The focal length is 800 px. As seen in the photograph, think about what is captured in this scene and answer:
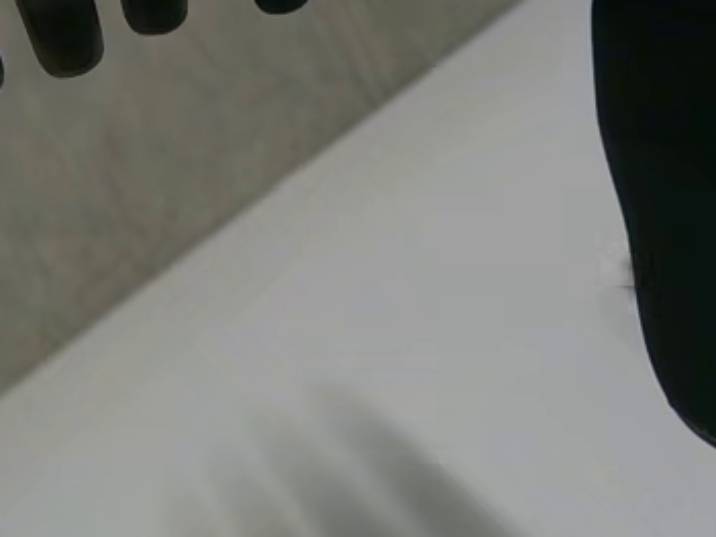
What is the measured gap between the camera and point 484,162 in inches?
19.03

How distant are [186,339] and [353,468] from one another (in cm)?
22.3

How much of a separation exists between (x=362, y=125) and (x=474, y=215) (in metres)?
0.26

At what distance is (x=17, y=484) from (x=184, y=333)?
0.13 metres

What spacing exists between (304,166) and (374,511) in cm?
42.0

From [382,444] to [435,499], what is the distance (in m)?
0.04

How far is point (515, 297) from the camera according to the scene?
351mm

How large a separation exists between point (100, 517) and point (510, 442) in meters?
0.21

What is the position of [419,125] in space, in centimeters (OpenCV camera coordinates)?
(4.4, -10.4, 59.4)

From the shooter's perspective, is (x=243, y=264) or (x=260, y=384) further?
(x=243, y=264)

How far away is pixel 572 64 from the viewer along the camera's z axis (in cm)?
53.9

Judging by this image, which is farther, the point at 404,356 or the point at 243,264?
the point at 243,264

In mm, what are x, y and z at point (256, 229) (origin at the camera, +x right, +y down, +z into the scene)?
(-77, -29, 599)

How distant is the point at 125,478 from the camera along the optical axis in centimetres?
38.6

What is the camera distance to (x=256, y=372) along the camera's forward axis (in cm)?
41.4

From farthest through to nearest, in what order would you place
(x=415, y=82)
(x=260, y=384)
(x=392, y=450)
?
(x=415, y=82) > (x=260, y=384) > (x=392, y=450)

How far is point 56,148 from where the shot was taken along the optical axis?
0.58 m

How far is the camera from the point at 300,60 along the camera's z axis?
0.65 metres

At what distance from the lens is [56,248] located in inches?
23.56

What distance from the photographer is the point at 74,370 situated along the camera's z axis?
55.7 centimetres

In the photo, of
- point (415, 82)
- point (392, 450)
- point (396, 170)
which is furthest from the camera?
point (415, 82)

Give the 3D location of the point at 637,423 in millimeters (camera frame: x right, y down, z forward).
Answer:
(86, 48, 253)

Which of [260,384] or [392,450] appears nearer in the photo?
[392,450]
